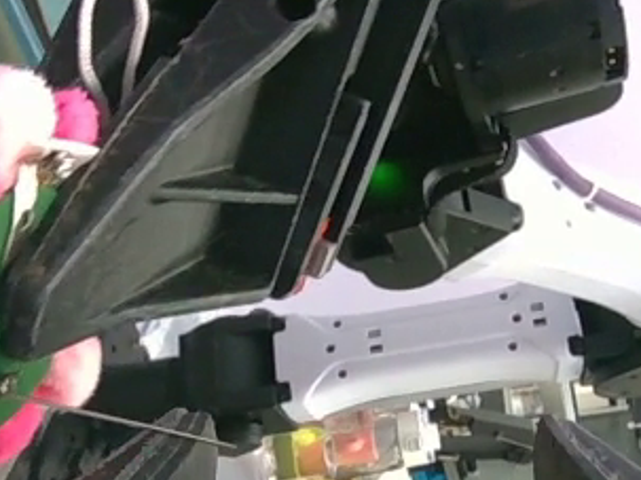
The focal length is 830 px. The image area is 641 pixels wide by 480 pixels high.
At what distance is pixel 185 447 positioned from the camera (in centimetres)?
12.3

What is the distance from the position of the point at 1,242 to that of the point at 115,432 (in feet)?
1.608

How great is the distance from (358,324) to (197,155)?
0.389 metres

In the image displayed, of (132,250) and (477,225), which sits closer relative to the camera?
(132,250)

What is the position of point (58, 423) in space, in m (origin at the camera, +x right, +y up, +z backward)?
(-0.170, -0.120, -0.545)

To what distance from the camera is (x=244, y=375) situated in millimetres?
540

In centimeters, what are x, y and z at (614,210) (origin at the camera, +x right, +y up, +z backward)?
(14.5, 1.5, -40.2)

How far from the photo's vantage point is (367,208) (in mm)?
301

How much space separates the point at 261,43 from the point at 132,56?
0.93 inches

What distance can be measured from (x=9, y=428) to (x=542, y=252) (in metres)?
0.284

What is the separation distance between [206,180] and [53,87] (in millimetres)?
33

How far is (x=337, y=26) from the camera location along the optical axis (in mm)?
181

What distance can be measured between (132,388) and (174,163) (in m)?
0.450

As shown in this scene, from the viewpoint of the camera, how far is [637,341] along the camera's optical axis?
479 millimetres

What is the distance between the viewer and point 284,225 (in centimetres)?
19.1

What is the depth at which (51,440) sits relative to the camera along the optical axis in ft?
1.750

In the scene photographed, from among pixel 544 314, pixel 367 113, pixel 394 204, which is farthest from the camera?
pixel 544 314

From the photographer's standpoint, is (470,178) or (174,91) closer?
(174,91)

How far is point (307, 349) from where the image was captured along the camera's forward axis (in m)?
0.540

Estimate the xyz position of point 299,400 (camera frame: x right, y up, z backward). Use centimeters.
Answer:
(-1.3, -10.3, -52.9)

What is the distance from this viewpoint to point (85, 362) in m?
0.152

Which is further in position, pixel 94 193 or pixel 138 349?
pixel 138 349

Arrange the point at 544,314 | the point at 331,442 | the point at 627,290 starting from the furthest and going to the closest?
the point at 331,442, the point at 544,314, the point at 627,290
